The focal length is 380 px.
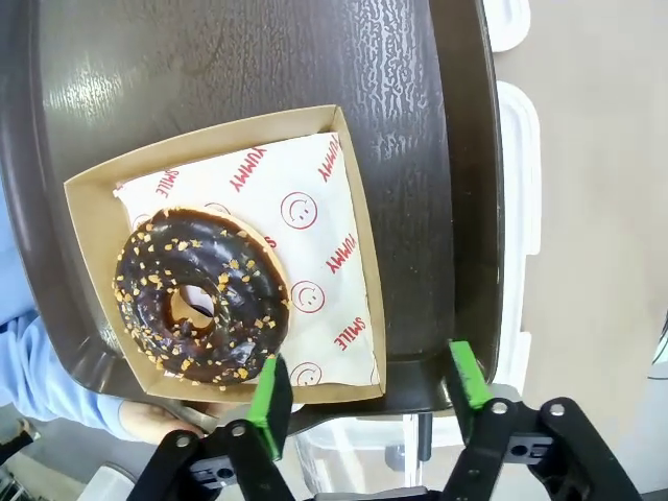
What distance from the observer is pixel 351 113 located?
18.9 centimetres

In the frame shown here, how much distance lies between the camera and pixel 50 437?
2330 millimetres

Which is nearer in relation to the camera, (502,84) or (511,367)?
(502,84)

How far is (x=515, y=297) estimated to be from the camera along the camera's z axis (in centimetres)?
39.5

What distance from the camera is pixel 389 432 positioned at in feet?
1.550

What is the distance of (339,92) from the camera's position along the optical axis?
18.7 centimetres

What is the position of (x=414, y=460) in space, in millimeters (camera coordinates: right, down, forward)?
(66, 164, 267)

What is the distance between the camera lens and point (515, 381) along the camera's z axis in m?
0.424

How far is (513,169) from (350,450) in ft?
1.420

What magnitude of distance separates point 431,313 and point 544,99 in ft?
0.925

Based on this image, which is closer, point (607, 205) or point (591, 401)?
point (607, 205)

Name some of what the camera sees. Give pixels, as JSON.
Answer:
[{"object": "brown cardboard box", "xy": [209, 151]}, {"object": "dark brown plastic tray", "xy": [313, 63]}]

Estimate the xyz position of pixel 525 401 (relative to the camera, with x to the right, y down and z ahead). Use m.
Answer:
(0.272, 0.206, 0.459)

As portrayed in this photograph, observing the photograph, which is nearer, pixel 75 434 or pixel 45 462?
pixel 75 434

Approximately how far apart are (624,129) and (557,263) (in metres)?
0.182

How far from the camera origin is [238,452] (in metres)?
0.093

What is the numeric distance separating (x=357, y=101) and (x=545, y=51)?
0.280 m

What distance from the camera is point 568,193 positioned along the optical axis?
14.24 inches
